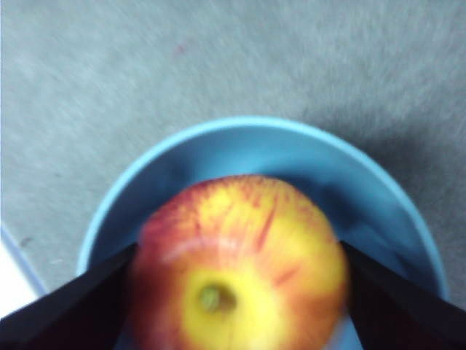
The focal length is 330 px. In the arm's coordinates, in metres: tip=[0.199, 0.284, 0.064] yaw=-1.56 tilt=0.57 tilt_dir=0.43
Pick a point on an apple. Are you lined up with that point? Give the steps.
Apple: pixel (238, 267)
Going straight down, the gripper lands at: (241, 252)
Offset right in the image ≈ 0.008 m
Offset up in the image ≈ 0.000 m
Image right, in the arm's axes = (cos(yaw), sin(yaw)) = (cos(-1.56), sin(-1.56)) = (0.011, -1.000)
Image up, in the arm's axes = (-sin(yaw), cos(yaw)) = (1.000, 0.011)
Move = offset right × image right + offset up × image up = 0.008 × (0.011, -1.000) + 0.000 × (1.000, 0.011) = (0.000, -0.008) m
Goal = tip + move = (0.199, 0.284) + (0.000, -0.008) = (0.199, 0.276) m
Length of the move = √(0.000² + (-0.008)²) = 0.008 m
Lined up (within 0.02 m)? 0.008 < 0.02, so yes
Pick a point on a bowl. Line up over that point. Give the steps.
Bowl: pixel (368, 208)
Going straight down, the gripper lands at: (241, 252)
Offset right in the image ≈ 0.045 m
Offset up in the image ≈ 0.018 m
Image right, in the arm's axes = (cos(yaw), sin(yaw)) = (cos(-1.56), sin(-1.56)) = (0.011, -1.000)
Image up, in the arm's axes = (-sin(yaw), cos(yaw)) = (1.000, 0.011)
Move = offset right × image right + offset up × image up = 0.045 × (0.011, -1.000) + 0.018 × (1.000, 0.011) = (0.018, -0.045) m
Goal = tip + move = (0.199, 0.284) + (0.018, -0.045) = (0.217, 0.239) m
Length of the move = √(0.018² + (-0.045)²) = 0.048 m
Lined up before the move (within 0.02 m)? 0.048 ≥ 0.02, so no
